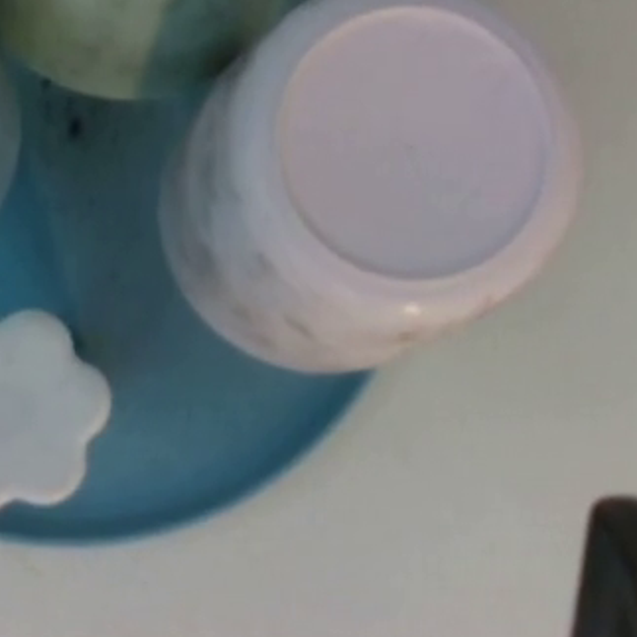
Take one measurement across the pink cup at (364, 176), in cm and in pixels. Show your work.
Physical span ≈ 5.8 cm
Opposite edges: (286, 20), (442, 333)
Apparent span = √((442 - 286)² + (333 - 20)²) = 350 px
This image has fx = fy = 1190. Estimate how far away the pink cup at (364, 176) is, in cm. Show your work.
Depth = focal length × physical span / apparent span = 1190 × 5.8 / 350 = 19.7 cm
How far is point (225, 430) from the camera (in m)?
0.342
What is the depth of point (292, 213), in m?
0.197
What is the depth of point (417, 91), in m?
0.196
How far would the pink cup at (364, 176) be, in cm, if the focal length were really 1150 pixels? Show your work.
Depth = focal length × physical span / apparent span = 1150 × 5.8 / 350 = 19.1 cm
